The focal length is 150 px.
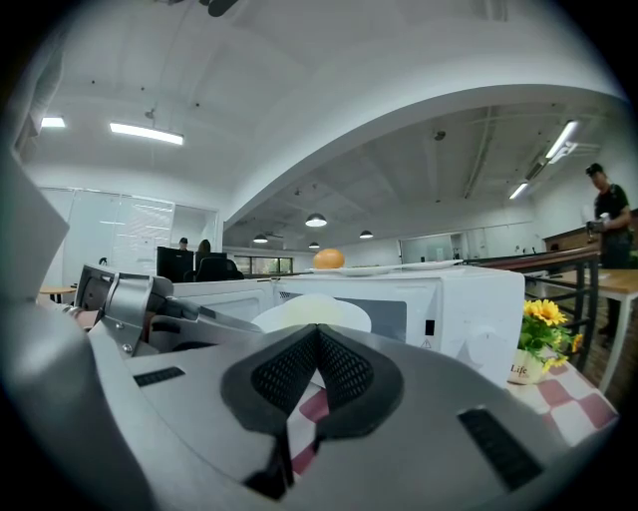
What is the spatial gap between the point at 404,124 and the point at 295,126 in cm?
130.5

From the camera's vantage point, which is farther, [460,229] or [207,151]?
[460,229]

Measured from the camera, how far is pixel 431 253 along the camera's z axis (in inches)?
187.35

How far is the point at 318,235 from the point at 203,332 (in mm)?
5815

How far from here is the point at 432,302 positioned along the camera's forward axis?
166mm

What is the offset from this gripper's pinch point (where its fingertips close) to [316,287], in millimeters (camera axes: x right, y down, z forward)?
(0, 11, 178)

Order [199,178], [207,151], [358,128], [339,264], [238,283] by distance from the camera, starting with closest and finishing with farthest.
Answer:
[238,283] < [339,264] < [358,128] < [207,151] < [199,178]

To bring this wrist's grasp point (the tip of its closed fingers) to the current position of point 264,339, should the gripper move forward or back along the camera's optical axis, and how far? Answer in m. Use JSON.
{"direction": "back", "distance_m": 0.027}

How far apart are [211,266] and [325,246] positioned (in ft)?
16.337

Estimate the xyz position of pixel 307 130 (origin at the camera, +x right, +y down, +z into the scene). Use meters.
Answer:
(-0.142, -1.405, 1.415)

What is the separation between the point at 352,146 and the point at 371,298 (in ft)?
4.919

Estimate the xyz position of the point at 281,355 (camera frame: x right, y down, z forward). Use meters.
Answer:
(-0.020, 0.053, 0.069)

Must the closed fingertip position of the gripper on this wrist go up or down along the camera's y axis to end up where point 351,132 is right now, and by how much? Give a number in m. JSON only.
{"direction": "up", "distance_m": 1.104}

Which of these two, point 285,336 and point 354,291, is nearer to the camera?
point 285,336

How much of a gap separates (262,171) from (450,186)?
15.447ft

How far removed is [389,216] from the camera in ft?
16.563

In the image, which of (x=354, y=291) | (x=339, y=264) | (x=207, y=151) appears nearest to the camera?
(x=354, y=291)

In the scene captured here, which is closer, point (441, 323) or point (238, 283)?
point (441, 323)

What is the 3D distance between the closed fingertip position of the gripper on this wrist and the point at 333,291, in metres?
0.158

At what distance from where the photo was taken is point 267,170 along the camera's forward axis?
6.215 ft

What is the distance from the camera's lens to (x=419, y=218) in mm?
4497

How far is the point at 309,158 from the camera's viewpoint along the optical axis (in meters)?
1.396

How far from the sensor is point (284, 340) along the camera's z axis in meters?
0.080

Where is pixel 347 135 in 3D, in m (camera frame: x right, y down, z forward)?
(0.238, -1.043, 1.104)

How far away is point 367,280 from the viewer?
0.224 meters

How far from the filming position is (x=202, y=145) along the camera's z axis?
197.1 centimetres

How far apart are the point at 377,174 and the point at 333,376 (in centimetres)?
398.1
